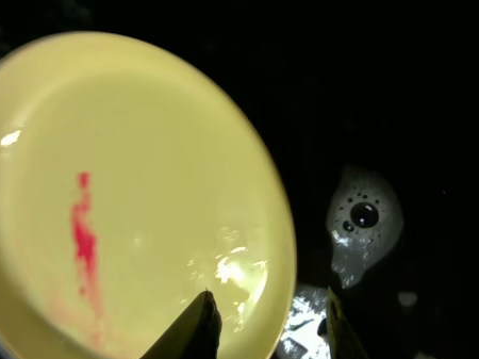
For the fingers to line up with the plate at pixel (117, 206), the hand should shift 7cm to the left.
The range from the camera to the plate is 17cm.
